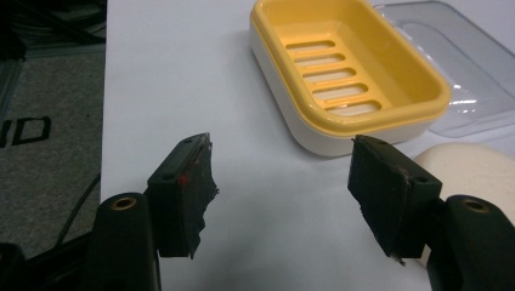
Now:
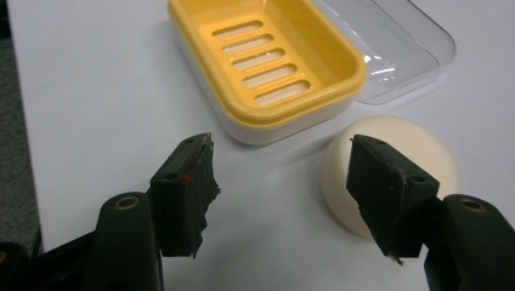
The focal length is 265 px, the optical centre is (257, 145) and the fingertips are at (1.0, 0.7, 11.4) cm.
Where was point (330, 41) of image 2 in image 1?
[409, 64]
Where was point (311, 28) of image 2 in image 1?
[388, 50]
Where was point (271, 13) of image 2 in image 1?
[343, 35]
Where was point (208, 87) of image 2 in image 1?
[281, 91]
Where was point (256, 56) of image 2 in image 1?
[327, 72]
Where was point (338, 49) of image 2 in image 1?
[417, 71]
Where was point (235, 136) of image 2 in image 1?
[301, 143]
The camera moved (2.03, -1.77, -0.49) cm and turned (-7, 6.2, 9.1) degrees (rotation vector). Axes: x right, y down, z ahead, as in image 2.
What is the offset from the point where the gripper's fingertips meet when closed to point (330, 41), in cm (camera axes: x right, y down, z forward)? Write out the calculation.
In image 1: (409, 64)
Lens distortion: small
Without the rotation = (409, 64) rotated by (7, -6.2, -9.1) degrees = (363, 11)
Parallax in x = 363 − 330 = 33 px
Pixels from centre = 363 − 257 = 106 px
Depth = (focal length × move right − pixels from centre × move ahead) / parallax = (265 × 2.03 − 106 × (-0.49)) / 33 = (537.95 − (-51.94)) / 33 = 589.89 / 33 = 17.9 cm
Right of the camera = (x − centre x) × depth / focal length = (330 − 257) × 17.9 / 265 = 4.9 cm
Down from the camera = (y − centre y) × depth / focal length = (41 − 145) × 17.9 / 265 = -7.0 cm
From the fingertips = (right, down, depth) − fingertips = (4.9, -7.0, 17.9) − (1.0, 0.7, 11.4) = (3.9, -7.7, 6.5) cm
Between the fingers? no
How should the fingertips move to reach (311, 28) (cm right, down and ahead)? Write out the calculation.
In image 1: (388, 50)
Lens distortion: small
Without the rotation = (388, 50) rotated by (7, -6.2, -9.1) degrees = (341, -1)
Parallax in x = 341 − 311 = 30 px
Pixels from centre = 341 − 257 = 84 px
Depth = (focal length × move right − pixels from centre × move ahead) / parallax = (265 × 2.03 − 84 × (-0.49)) / 30 = (537.95 − (-41.16)) / 30 = 579.11 / 30 = 19.3 cm
Right of the camera = (x − centre x) × depth / focal length = (311 − 257) × 19.3 / 265 = 3.9 cm
Down from the camera = (y − centre y) × depth / focal length = (28 − 145) × 19.3 / 265 = -8.5 cm
From the fingertips = (right, down, depth) − fingertips = (3.9, -8.5, 19.3) − (1.0, 0.7, 11.4) = (2.9, -9.2, 7.9) cm
Between the fingers? no
